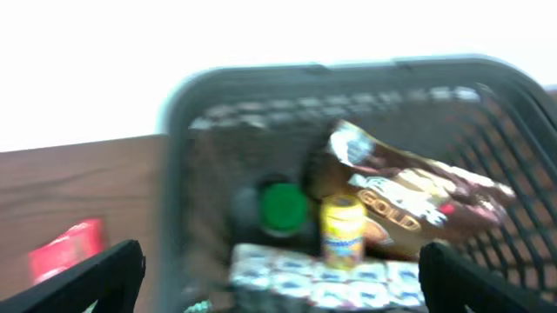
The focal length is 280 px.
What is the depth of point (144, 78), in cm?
46.3
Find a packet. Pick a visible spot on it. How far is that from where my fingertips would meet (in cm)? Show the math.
Where the fingertips would meet: pixel (277, 256), depth ≈ 9.5 cm
Packet: pixel (432, 203), depth ≈ 35.2 cm
Forward = object depth − fingertip depth = 35.2 − 9.5 = 25.7 cm
Right of the fingertips ≈ 19.1 cm
Down from the fingertips ≈ 2.4 cm
Total distance = √(forward² + right² + down²) = √(25.7² + 19.1² + 2.4²) = 32.1 cm
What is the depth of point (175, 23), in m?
0.39
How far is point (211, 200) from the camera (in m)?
0.39
